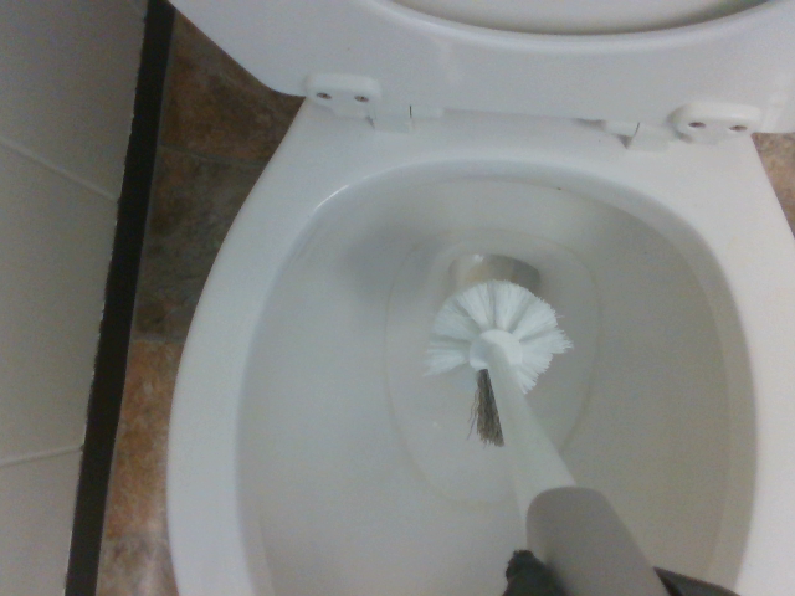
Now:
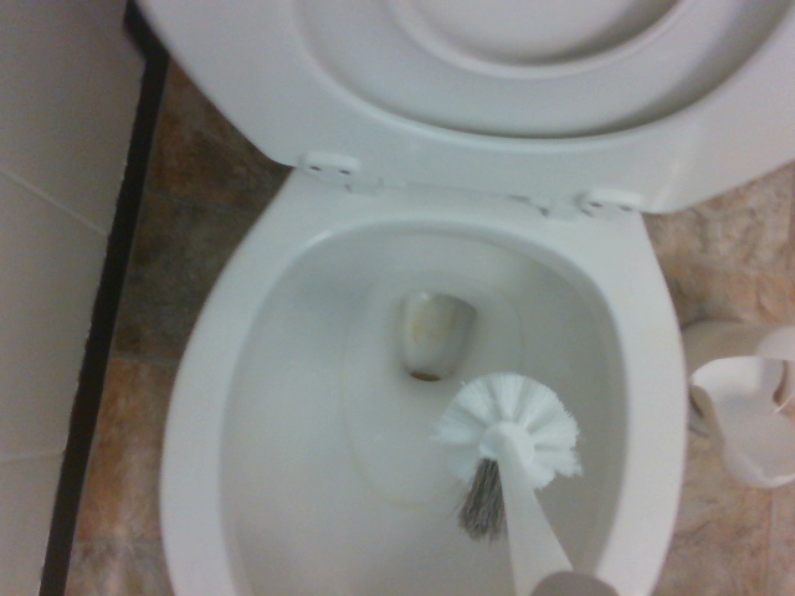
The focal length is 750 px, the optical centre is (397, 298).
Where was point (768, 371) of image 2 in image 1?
out of view
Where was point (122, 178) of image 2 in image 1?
[130, 134]
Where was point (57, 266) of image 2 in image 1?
[55, 237]
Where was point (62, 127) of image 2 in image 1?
[47, 74]
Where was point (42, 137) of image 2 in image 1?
[22, 85]
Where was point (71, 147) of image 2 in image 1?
[61, 97]
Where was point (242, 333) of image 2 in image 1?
[251, 312]
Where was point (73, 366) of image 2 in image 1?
[87, 350]
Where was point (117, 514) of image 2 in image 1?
[149, 510]
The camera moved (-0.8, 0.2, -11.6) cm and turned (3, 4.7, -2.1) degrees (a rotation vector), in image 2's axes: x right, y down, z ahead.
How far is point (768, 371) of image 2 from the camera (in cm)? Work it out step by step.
In image 1: out of view, so can't triangulate
Depth ≈ 78.9 cm
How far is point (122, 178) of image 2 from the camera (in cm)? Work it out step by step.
In image 1: (130, 134)
Lens distortion: small
With the camera's turn undone = (130, 134) rotated by (-3, -4.7, 2.1) degrees = (67, 159)
Parallax in x = 67 - 122 = -55 px
Pixels from centre = 67 - 397 = -330 px
Depth = (focal length · move right - pixels from centre · move ahead) / parallax = (750 · (-0.8) - (-330) · (-11.6)) / (-55) = (-600 - 3828) / (-55) = -4428 / (-55) = 80.5 cm
